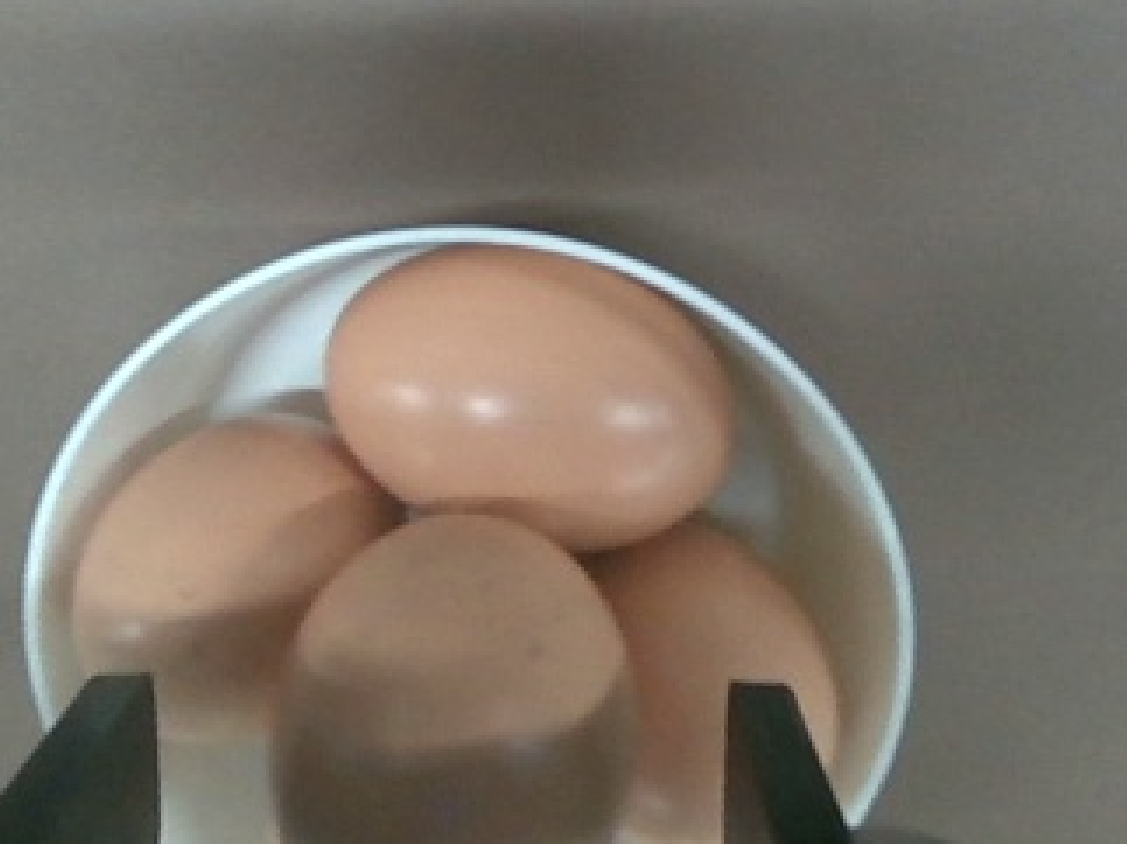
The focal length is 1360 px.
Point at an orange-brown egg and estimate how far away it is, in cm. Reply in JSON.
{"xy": [456, 702], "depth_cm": 15.5}
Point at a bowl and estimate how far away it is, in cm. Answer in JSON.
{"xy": [239, 351], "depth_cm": 20.0}
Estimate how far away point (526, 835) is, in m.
0.153
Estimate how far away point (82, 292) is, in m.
0.217
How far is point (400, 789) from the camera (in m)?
0.152
